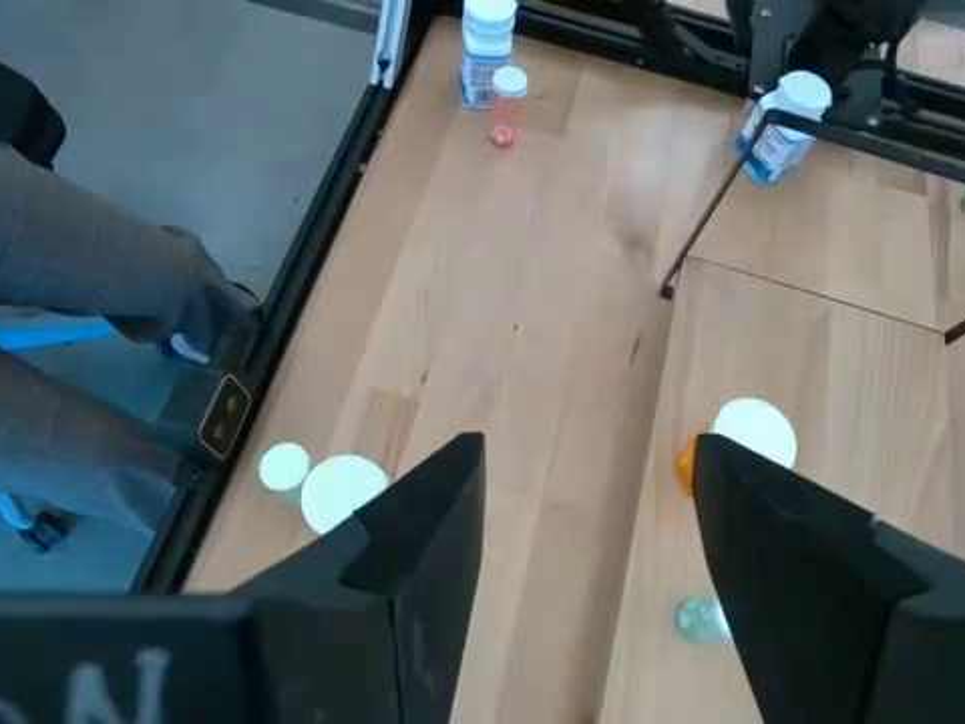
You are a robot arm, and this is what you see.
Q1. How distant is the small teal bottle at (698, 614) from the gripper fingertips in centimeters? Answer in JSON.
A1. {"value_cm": 27.9}

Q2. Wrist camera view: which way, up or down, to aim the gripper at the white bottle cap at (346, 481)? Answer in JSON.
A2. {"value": "down"}

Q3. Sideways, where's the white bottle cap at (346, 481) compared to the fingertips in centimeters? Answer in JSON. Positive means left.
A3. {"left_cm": 10.6}

